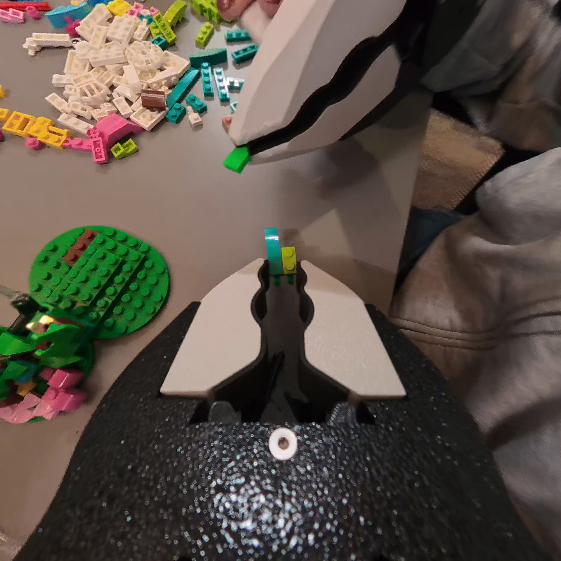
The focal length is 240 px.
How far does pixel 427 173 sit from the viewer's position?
43.44 inches

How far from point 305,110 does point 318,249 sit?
3.36 inches

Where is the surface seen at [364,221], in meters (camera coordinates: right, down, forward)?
(0.064, -0.045, 0.180)

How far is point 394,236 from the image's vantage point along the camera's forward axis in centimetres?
17.9

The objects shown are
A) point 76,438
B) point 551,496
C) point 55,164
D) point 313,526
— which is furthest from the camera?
point 55,164

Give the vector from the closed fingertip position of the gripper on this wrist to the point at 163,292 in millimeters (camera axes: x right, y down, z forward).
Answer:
(-73, 17, 2)

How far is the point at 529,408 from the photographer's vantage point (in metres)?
0.11

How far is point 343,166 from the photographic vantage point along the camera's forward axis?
0.625 ft

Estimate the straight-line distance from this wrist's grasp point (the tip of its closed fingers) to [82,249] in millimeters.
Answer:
122

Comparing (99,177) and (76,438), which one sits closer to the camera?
(76,438)

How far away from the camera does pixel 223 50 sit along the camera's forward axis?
0.647 ft

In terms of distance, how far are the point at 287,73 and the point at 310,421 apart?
0.17 meters

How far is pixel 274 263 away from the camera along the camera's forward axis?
0.14 metres

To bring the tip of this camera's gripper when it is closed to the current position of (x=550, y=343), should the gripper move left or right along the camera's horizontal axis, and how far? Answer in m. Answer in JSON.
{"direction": "right", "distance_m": 0.129}

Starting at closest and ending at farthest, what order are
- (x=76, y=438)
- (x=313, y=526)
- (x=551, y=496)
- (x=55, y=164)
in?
(x=313, y=526) → (x=551, y=496) → (x=76, y=438) → (x=55, y=164)

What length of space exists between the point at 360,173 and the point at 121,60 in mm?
205

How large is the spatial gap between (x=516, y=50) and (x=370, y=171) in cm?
12.2

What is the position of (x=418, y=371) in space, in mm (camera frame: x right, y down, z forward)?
(40, 27, 69)

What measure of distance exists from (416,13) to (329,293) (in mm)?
128

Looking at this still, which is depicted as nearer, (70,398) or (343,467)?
(343,467)

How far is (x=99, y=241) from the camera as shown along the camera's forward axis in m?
0.14

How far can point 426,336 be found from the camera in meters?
0.20

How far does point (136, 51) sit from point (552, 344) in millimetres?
331

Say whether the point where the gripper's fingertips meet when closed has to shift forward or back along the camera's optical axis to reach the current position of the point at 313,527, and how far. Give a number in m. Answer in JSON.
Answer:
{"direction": "back", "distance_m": 0.104}

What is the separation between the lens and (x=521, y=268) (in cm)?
13.5

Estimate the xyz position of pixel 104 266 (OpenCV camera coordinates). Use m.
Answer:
(-0.104, -0.008, 0.140)

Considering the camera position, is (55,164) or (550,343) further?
(55,164)
